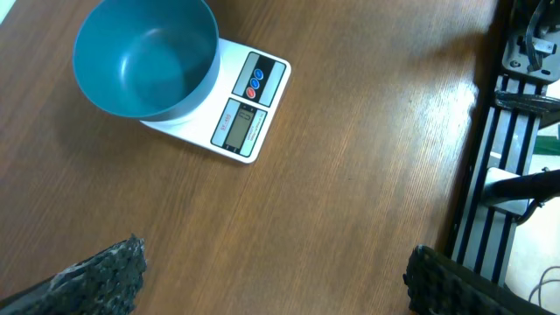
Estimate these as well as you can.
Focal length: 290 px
**How far forward along the gripper's axis does the white scale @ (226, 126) sit relative to the gripper's fingertips?**
284 millimeters

**What side-to-side motion aligns the claw with the white scale?**
Left: 72 millimeters

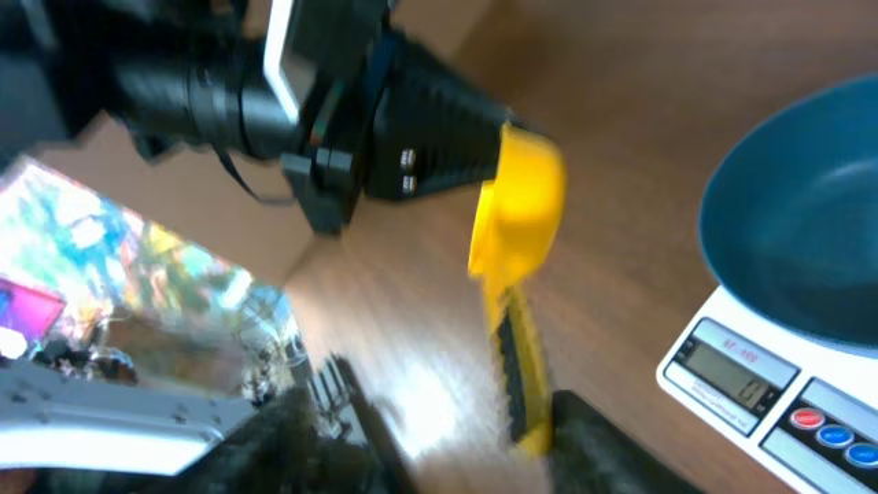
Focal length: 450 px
**How far forward along the gripper's axis does the white scale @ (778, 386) sit relative to the gripper's fingertips?**
152 millimeters

**What side-to-side motion aligns the claw with the white scale?**
Right: 221 millimeters

